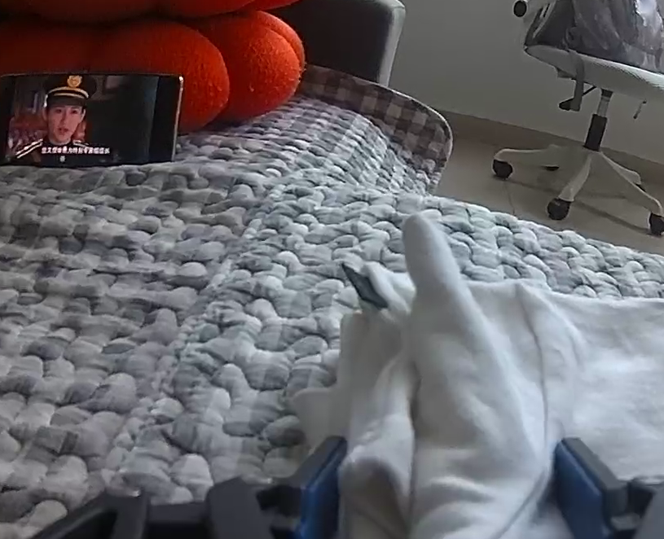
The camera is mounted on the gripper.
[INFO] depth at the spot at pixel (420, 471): 11.9cm
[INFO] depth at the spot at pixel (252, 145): 50.9cm
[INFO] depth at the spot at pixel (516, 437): 12.2cm
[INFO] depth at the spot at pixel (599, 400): 16.6cm
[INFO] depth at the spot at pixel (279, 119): 61.4cm
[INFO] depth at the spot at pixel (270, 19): 61.1cm
